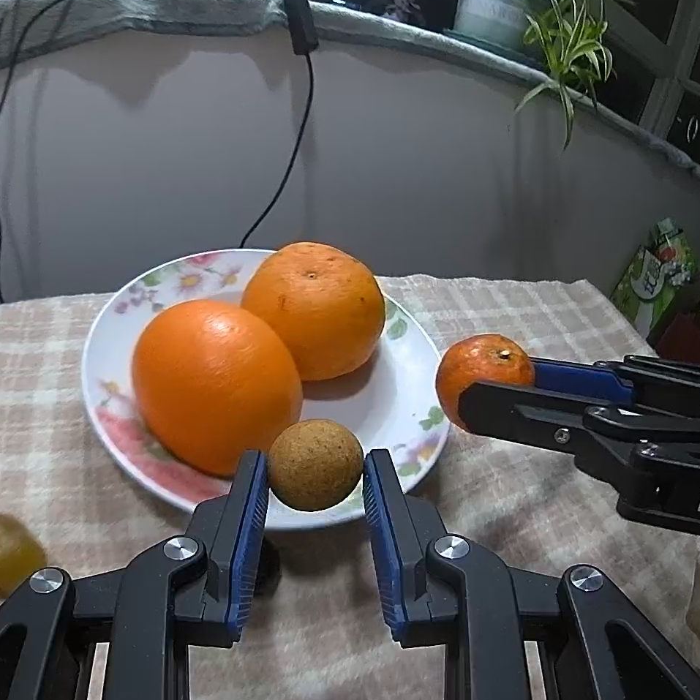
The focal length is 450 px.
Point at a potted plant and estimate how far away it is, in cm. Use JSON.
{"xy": [508, 8], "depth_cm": 38.0}
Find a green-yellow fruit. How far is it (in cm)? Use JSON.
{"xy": [4, 553], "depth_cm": 11.8}
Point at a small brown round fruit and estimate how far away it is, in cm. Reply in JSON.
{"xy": [314, 464], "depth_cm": 11.0}
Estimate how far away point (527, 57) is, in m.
0.41
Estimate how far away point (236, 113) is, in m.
0.35
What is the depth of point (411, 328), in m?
0.25
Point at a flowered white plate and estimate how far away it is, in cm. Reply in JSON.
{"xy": [405, 407], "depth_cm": 21.8}
